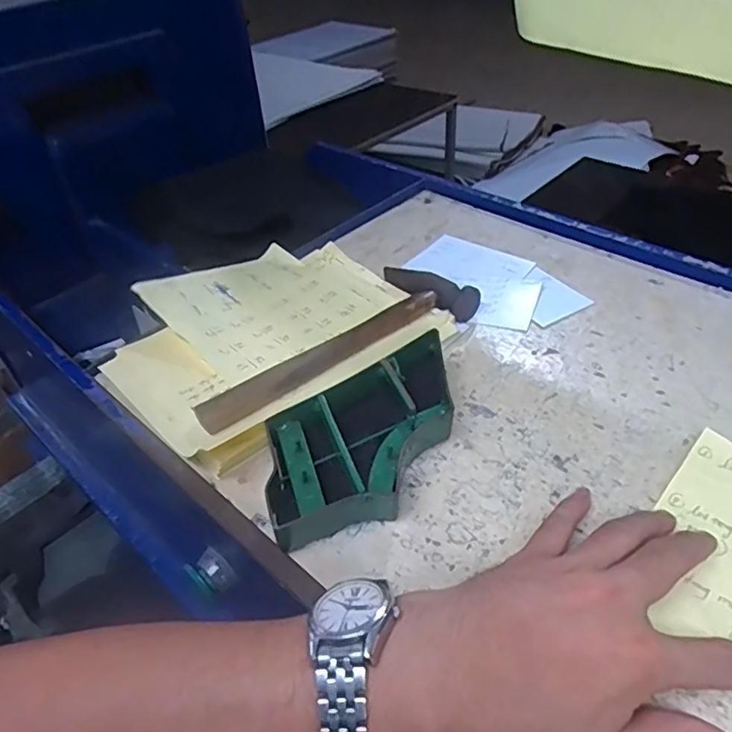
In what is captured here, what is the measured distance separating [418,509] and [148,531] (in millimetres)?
353

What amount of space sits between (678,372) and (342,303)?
0.900 feet

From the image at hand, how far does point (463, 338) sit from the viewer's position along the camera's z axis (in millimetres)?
482

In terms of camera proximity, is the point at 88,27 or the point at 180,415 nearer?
the point at 180,415

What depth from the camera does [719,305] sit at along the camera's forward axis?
0.495 metres

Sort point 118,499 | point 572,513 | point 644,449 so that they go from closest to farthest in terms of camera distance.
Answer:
point 572,513, point 644,449, point 118,499

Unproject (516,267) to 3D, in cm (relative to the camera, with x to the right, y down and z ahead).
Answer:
(14.3, -9.3, 55.3)

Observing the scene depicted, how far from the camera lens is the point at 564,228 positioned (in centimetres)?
59.4

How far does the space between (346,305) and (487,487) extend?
217 mm

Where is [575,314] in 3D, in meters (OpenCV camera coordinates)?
(0.178, -0.044, 0.497)

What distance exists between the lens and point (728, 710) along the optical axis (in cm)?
26.9

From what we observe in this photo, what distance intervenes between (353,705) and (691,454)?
26.7 cm

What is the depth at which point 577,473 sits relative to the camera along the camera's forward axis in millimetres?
373

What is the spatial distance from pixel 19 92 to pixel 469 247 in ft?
1.717

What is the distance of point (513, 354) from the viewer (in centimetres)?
46.4

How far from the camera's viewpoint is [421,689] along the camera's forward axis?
0.768 ft

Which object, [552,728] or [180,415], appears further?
[180,415]

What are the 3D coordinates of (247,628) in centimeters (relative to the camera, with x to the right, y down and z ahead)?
(-5.4, 12.0, 26.6)

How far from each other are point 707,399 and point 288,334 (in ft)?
1.052

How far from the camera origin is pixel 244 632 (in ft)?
0.868

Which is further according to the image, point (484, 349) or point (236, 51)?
point (236, 51)

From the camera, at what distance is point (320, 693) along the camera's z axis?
235 millimetres

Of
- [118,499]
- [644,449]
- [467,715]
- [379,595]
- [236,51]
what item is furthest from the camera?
[236,51]
